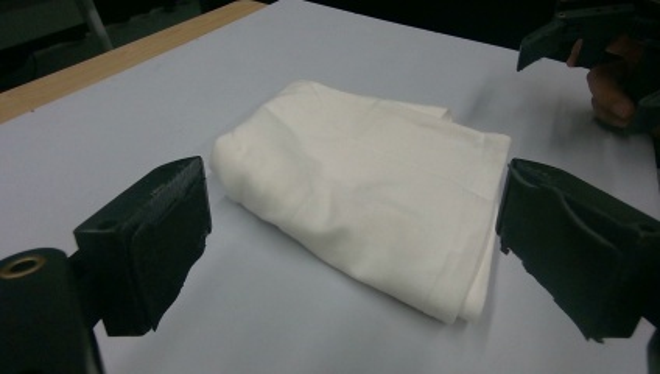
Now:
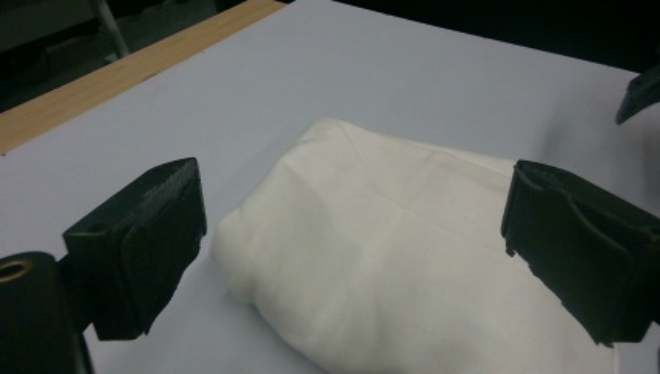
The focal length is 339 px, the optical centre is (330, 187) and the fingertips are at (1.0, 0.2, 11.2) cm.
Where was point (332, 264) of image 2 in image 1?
[302, 172]
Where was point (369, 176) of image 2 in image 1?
[331, 118]
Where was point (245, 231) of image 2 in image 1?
[236, 145]
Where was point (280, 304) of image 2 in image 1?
[264, 199]
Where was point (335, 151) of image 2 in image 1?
[305, 101]
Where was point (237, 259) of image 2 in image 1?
[230, 162]
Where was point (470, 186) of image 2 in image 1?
[406, 123]
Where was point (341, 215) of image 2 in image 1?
[309, 143]
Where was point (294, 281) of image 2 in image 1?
[274, 179]
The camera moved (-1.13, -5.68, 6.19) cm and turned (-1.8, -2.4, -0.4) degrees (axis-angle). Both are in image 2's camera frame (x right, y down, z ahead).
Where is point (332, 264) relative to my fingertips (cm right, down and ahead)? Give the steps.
Match in image 1: (302, 172)
Lens distortion: small
With the camera's turn undone = (302, 172) rotated by (1.8, 2.4, 0.4) degrees = (316, 161)
Disparity in y = 161 - 264 = -103 px
Pixels from centre = 161 - 187 = -26 px
Depth = (focal length * move down - pixels from centre * move ahead) / disparity = (339 * (-5.68) - (-26) * 6.19) / (-103) = (-1925.52 - (-160.94)) / (-103) = -1764.58 / (-103) = 17.1 cm
Right of the camera = (x - centre x) * depth / focal length = (332 - 330) * 17.1 / 339 = 0.1 cm
Down from the camera = (y - centre y) * depth / focal length = (264 - 187) * 17.1 / 339 = 3.9 cm
From the fingertips = (right, down, depth) - fingertips = (0.1, 3.9, 17.1) - (1.0, 0.2, 11.2) = (-0.9, 3.7, 5.9) cm
Between the fingers? no
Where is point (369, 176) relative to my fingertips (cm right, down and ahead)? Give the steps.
Match in image 1: (331, 118)
Lens distortion: small
With the camera's turn undone = (331, 118) rotated by (1.8, 2.4, 0.4) degrees = (346, 107)
Disparity in y = 107 - 176 = -69 px
Pixels from centre = 107 - 187 = -80 px
Depth = (focal length * move down - pixels from centre * move ahead) / disparity = (339 * (-5.68) - (-80) * 6.19) / (-69) = (-1925.52 - (-495.2)) / (-69) = -1430.32 / (-69) = 20.7 cm
Right of the camera = (x - centre x) * depth / focal length = (369 - 330) * 20.7 / 339 = 2.4 cm
Down from the camera = (y - centre y) * depth / focal length = (176 - 187) * 20.7 / 339 = -0.7 cm
From the fingertips = (right, down, depth) - fingertips = (2.4, -0.7, 20.7) - (1.0, 0.2, 11.2) = (1.4, -0.9, 9.5) cm
Between the fingers? no
